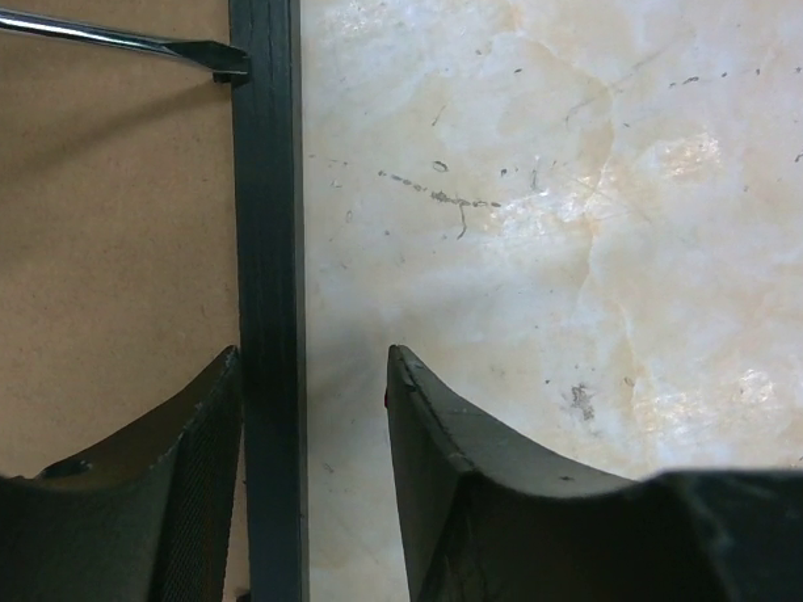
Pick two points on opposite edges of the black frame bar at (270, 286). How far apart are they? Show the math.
True size ~ 1.7 cm
Opposite edges: (239, 287), (302, 286)
Size in the image = sqrt((302 - 239)**2 + (287 - 286)**2) = 63 px
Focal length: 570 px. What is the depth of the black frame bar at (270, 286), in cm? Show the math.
Distance = focal length * true size / size in the image = 570 * 1.7 / 63 = 15.4 cm
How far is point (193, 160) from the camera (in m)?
0.150
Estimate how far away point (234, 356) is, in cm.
13.7
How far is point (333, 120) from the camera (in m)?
0.150
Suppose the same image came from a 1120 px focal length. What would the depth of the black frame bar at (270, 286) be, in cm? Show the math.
Distance = focal length * true size / size in the image = 1120 * 1.7 / 63 = 30.2 cm
